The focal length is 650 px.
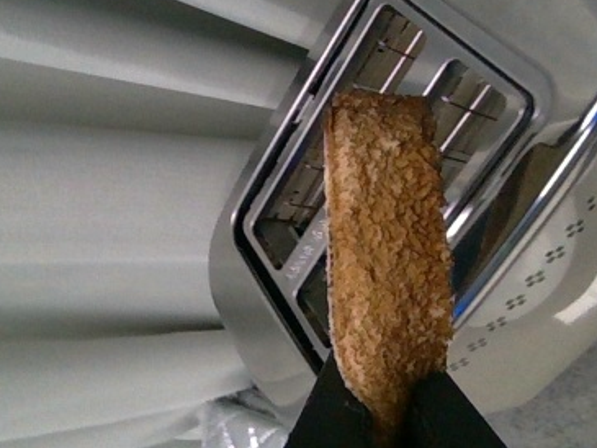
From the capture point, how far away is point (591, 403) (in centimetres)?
38.8

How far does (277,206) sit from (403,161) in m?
0.263

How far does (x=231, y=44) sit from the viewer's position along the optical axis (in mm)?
386

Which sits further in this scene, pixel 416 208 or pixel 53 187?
pixel 53 187

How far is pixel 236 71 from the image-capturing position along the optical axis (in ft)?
1.258

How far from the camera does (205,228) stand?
42.7 cm

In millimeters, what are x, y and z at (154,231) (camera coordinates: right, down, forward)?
(-90, 4, 411)

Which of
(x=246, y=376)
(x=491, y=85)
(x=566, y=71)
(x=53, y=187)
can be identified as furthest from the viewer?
(x=246, y=376)

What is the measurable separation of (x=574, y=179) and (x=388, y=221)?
16.9 cm

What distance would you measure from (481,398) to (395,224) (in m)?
0.288

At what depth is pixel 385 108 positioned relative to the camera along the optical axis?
8.9cm

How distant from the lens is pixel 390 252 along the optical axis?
8.5 cm

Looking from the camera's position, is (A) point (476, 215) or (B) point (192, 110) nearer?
(A) point (476, 215)

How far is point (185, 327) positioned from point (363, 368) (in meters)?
0.496

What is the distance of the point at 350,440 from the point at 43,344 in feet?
1.478

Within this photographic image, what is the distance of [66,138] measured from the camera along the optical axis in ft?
1.185

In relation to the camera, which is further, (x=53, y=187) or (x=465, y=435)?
(x=53, y=187)

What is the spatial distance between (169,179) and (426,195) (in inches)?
12.74

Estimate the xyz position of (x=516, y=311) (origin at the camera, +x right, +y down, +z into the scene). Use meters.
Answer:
(0.092, 0.037, 0.277)

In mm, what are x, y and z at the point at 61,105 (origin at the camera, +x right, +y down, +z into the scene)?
(-134, -67, 365)

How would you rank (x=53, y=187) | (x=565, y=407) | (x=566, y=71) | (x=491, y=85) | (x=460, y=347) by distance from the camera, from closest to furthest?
(x=566, y=71)
(x=491, y=85)
(x=460, y=347)
(x=53, y=187)
(x=565, y=407)

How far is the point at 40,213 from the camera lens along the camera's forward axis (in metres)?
0.361

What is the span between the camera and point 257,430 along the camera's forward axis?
563mm
